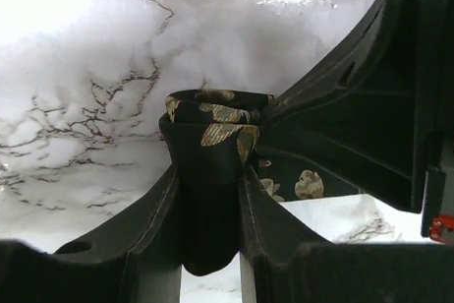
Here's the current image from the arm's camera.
1. Would you say the coil at (210, 126) is less than 0.07m from the gripper's fingertips?
Yep.
